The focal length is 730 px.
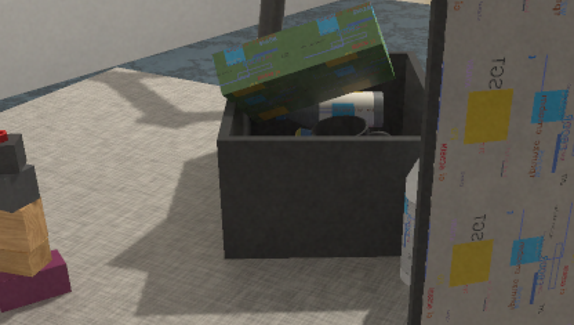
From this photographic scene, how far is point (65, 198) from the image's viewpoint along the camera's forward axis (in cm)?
115.5

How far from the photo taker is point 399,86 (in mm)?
1284

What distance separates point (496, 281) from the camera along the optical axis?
23.81 inches

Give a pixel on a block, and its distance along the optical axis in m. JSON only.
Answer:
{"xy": [8, 188], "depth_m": 0.835}

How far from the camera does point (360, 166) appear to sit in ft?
3.032

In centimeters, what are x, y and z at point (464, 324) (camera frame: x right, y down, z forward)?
(15.3, 14.0, 61.6)

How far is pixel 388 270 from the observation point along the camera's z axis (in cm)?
94.9

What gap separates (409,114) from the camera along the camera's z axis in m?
1.235

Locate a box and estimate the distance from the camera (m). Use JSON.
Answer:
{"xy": [305, 64], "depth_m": 0.982}

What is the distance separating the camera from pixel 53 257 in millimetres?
919

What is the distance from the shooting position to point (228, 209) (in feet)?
3.123

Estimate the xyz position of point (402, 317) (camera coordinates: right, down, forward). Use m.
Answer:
(0.137, 0.184, 0.855)
